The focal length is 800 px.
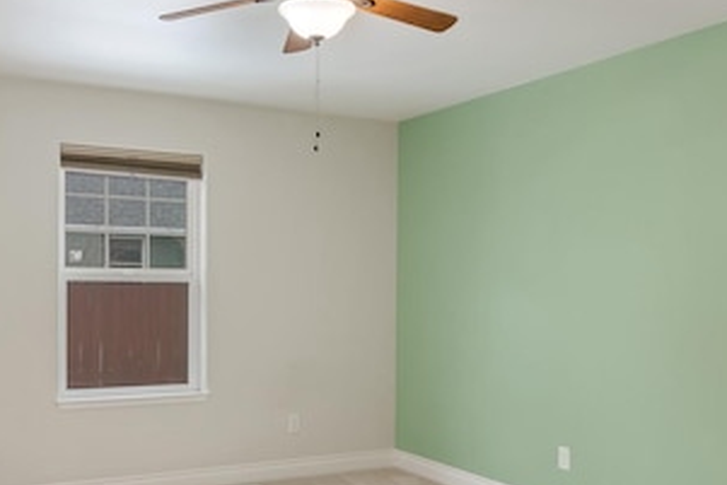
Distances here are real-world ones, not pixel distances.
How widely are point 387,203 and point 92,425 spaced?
8.35 feet

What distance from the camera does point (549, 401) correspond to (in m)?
4.57

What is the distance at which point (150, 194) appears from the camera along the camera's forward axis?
500 cm

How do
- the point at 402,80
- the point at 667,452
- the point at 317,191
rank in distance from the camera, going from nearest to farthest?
1. the point at 667,452
2. the point at 402,80
3. the point at 317,191

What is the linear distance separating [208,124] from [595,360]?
2707 mm

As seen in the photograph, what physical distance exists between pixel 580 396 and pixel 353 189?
214 cm

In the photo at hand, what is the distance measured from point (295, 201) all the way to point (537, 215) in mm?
1611

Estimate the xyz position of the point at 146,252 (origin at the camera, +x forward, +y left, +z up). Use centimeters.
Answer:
(497, 139, -6)

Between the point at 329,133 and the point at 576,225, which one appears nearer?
the point at 576,225

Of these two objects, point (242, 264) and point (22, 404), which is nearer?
point (22, 404)

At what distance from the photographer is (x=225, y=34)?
371cm

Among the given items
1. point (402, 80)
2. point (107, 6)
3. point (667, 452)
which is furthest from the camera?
point (402, 80)

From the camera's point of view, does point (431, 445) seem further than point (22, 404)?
Yes

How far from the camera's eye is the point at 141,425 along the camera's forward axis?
478cm

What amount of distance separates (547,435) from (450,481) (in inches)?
35.3

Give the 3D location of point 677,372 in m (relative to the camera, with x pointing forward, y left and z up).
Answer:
(3.95, -1.47, -0.63)

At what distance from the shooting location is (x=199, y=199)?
5.12m

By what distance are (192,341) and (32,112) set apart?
172 centimetres

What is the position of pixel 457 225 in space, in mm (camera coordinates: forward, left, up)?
(5281, -588, 101)

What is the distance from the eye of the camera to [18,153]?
14.6 feet

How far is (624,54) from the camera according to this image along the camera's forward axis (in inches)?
168

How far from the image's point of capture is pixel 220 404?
16.6ft

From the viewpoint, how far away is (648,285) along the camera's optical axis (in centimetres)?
411
